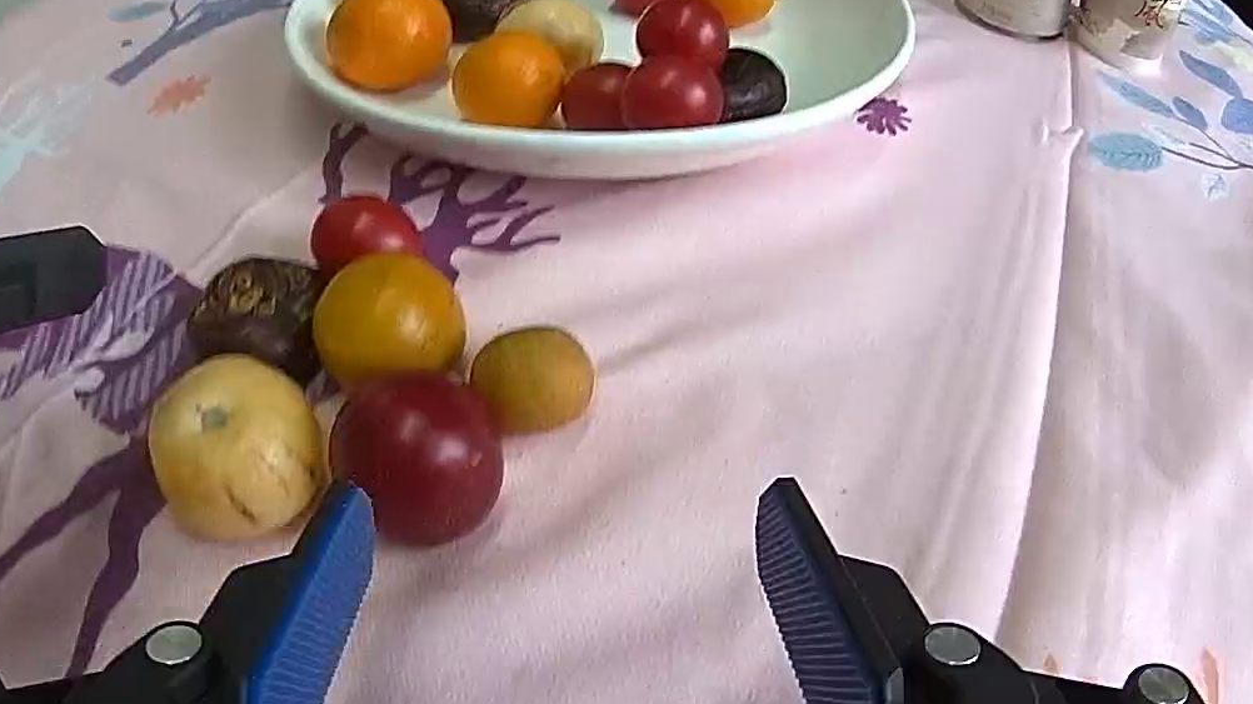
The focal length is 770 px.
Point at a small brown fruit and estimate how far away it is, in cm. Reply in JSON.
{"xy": [533, 379], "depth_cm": 17.3}
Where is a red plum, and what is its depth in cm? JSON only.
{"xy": [417, 457], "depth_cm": 14.7}
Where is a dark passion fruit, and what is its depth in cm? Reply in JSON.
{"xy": [254, 300], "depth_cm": 19.2}
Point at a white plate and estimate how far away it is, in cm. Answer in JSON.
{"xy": [864, 35], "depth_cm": 28.5}
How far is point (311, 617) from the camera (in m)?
0.088
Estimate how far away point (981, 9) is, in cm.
33.8
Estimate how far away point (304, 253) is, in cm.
23.3
